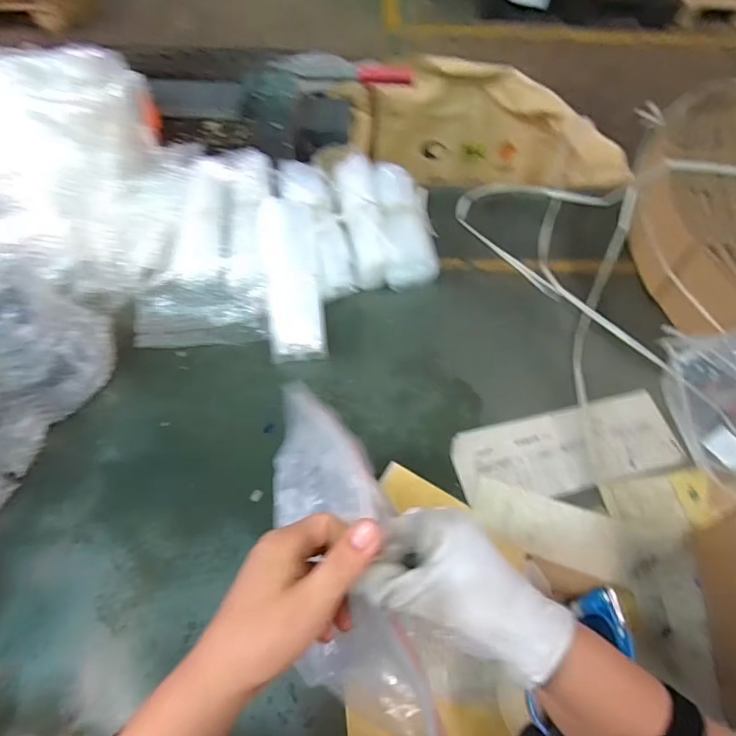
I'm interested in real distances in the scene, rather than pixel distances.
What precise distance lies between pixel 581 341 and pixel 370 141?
852 mm

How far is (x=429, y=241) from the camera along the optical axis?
2.534ft

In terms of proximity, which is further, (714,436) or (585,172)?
(585,172)

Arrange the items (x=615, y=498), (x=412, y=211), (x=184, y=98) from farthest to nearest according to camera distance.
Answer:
(x=184, y=98) > (x=412, y=211) > (x=615, y=498)

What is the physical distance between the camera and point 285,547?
0.305 m

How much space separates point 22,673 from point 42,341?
0.348 meters

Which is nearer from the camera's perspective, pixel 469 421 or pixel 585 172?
pixel 469 421

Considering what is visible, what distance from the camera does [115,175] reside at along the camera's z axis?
78.1cm

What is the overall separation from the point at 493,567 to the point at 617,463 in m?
0.424

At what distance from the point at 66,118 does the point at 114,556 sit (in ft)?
2.153

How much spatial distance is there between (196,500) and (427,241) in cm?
50.1

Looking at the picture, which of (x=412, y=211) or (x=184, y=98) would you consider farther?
(x=184, y=98)

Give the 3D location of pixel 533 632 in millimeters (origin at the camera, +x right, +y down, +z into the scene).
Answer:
(92, 146, 272)

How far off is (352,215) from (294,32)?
1.984 meters

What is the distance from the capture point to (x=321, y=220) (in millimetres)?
772

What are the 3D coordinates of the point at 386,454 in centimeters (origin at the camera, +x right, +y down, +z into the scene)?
(2.3, 11.2, 64.0)

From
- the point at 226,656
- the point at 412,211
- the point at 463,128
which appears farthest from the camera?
the point at 463,128

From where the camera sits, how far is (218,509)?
602 mm

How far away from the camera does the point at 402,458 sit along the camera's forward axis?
638mm

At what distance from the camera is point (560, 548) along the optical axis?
574mm

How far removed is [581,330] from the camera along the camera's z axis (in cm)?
72.3

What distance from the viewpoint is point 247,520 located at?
0.593 metres

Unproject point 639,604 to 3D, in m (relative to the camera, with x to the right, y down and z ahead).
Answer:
(0.299, 0.260, 0.540)
